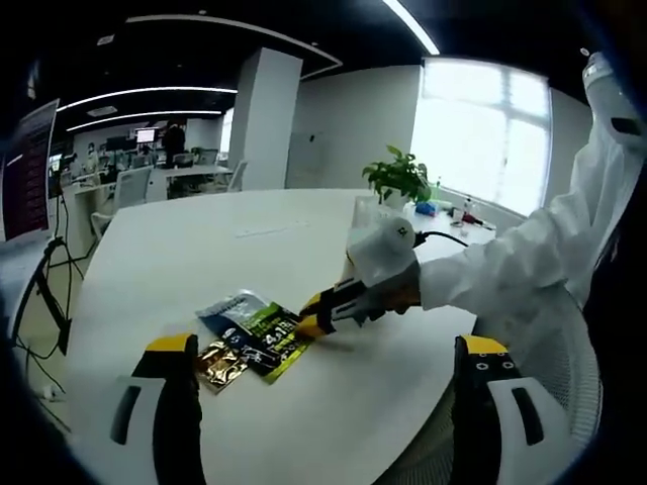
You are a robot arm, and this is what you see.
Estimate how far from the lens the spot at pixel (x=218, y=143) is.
495.1 centimeters

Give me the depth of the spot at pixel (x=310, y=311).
29.4 centimeters

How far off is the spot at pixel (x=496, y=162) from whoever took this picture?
172.9 centimeters

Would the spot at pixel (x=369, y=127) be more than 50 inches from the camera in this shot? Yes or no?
yes

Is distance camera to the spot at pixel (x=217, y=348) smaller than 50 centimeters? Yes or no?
yes

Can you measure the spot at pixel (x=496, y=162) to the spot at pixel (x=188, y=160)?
403.4 centimeters

